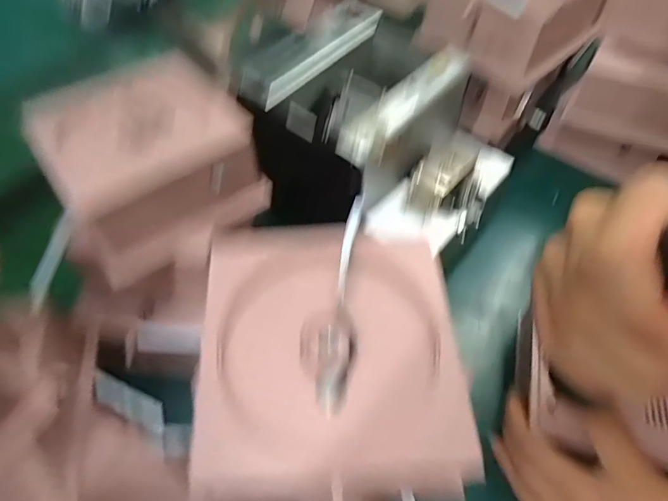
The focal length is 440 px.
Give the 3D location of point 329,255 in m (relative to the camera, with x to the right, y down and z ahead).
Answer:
(-0.002, 0.002, 0.209)

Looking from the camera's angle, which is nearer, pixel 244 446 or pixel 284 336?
pixel 244 446

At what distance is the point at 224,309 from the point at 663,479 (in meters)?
0.253

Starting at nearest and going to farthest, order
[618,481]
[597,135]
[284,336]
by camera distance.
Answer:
[284,336]
[618,481]
[597,135]

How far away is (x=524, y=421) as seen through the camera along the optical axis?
27.2 centimetres

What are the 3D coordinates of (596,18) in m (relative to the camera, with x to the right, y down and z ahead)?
(0.221, -0.195, 0.367)

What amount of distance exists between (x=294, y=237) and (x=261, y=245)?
0.054 ft

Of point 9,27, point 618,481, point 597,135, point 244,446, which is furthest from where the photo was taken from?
point 9,27

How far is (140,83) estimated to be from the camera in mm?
280

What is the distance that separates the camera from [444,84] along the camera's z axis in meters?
0.302

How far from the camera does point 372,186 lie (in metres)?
0.328

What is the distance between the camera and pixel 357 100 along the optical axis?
33.0 cm

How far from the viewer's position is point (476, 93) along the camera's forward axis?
0.370 metres

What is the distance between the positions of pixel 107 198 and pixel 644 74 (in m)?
0.402

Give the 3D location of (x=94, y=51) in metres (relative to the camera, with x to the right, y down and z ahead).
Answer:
(-0.387, -0.321, 0.704)

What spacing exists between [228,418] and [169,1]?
0.745m

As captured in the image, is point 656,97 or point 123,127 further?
point 656,97

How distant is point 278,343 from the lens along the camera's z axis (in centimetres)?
18.9

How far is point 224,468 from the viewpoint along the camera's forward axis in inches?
6.04

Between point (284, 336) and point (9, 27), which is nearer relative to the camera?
point (284, 336)

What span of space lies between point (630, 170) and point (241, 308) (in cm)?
39.2

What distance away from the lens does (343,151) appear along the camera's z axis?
0.276m

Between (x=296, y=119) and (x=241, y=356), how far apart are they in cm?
17.2
